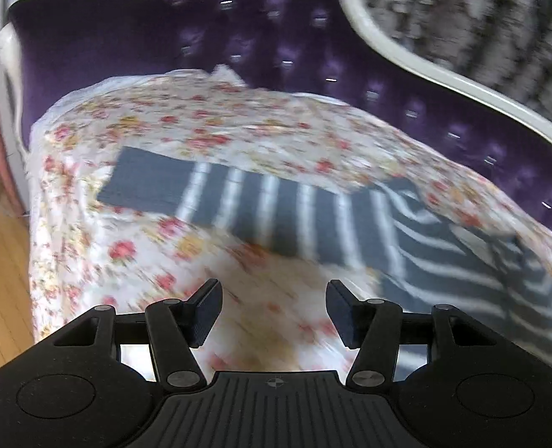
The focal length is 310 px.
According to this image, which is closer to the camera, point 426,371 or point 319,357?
point 426,371

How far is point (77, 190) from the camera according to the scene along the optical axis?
0.947ft

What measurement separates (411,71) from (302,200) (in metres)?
0.420

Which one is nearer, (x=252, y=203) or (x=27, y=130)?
(x=252, y=203)

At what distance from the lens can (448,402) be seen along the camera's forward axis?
49 millimetres

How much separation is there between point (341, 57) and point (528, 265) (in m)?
0.508

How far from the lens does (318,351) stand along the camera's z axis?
0.221 meters

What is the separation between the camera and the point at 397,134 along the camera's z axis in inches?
22.16

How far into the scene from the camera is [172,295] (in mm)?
230

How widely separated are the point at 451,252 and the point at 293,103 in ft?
1.186

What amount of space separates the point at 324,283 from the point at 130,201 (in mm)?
198

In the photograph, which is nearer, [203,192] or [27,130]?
[203,192]

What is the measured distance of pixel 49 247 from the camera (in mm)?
356

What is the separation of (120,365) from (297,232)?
0.241 metres

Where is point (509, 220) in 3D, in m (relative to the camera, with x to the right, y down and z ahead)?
(0.416, -0.002, 0.444)

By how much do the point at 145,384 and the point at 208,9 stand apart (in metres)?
0.644

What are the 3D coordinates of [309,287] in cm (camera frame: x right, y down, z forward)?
(2.8, 5.4, 25.7)

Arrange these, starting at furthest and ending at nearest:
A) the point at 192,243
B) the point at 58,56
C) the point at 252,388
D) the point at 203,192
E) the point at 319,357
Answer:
the point at 58,56 > the point at 203,192 > the point at 192,243 > the point at 319,357 > the point at 252,388

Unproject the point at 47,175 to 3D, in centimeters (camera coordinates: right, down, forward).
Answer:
(-30.9, -6.3, 33.6)

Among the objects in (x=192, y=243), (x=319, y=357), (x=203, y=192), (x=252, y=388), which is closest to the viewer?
(x=252, y=388)

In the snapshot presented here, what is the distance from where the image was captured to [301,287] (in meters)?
0.256

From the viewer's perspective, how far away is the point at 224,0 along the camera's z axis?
1.622 ft

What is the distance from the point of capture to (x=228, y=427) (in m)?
0.048
